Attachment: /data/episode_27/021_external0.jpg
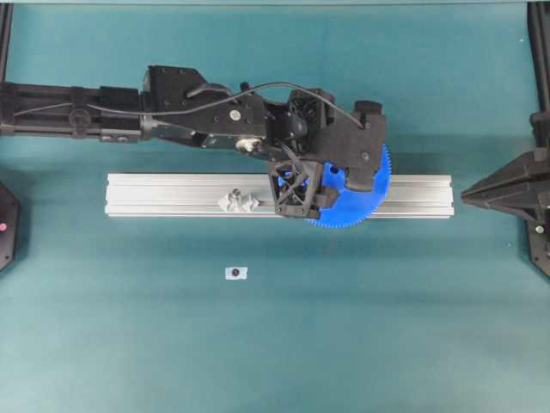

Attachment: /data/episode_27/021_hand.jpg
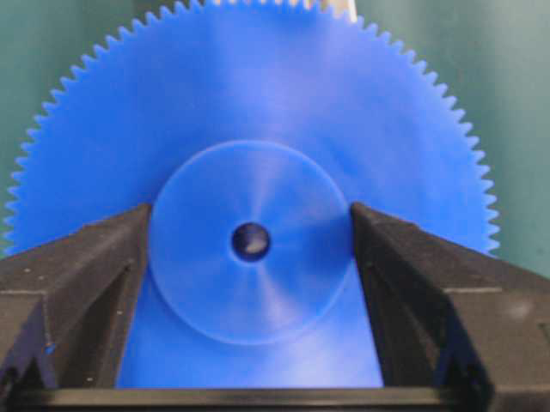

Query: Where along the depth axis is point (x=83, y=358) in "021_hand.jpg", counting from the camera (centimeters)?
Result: 12.0 cm
